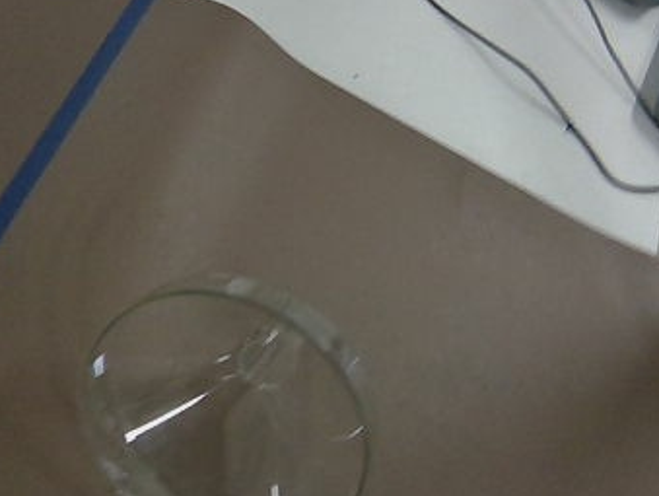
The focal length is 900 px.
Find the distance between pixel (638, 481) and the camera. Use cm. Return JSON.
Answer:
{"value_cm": 45.6}
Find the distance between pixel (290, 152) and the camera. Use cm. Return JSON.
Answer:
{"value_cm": 46.2}
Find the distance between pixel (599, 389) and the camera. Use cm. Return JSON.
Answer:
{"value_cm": 47.2}
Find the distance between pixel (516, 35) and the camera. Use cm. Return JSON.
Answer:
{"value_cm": 72.8}
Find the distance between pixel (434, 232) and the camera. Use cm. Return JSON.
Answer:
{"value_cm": 47.5}
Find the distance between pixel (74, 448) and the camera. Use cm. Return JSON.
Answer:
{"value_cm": 35.6}
